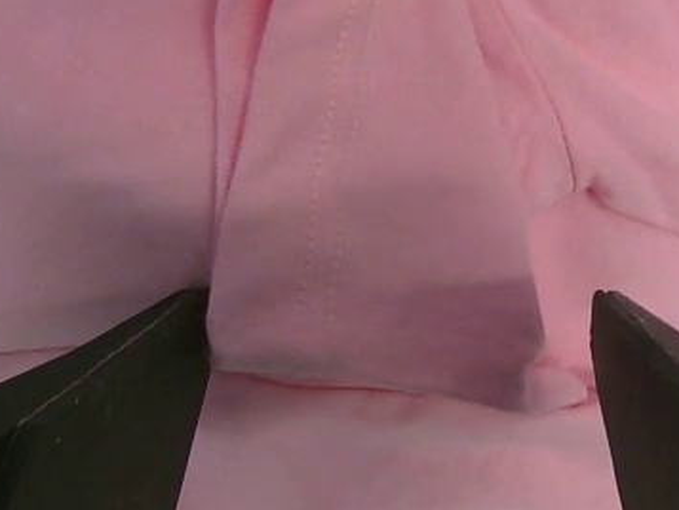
More than 30 centimetres between the camera and the spot at pixel (299, 0)?
Answer: no
Tell me the distance between the camera and the spot at pixel (425, 482). (Unit: cm)
Answer: Approximately 18.9 centimetres.
The spot at pixel (442, 400) — depth (cm)?
Answer: About 18.3 centimetres.
Tell me the distance between the spot at pixel (187, 177) and the spot at pixel (392, 58). (Unit: cm)
Answer: It's about 4.9 centimetres.
Any idea how far the spot at pixel (299, 0) is from the spot at pixel (280, 313) (cm)?
Answer: 6.4 centimetres
Compare the depth of the spot at pixel (392, 58) and the spot at pixel (428, 482); which is closer to the camera?
Answer: It's the spot at pixel (392, 58).
What is the distance between the camera and the spot at pixel (280, 313) (cm)?
Answer: Looks like 16.0 centimetres.
Range to the spot at pixel (187, 177) (cm)?
Answer: Maybe 15.4 centimetres.
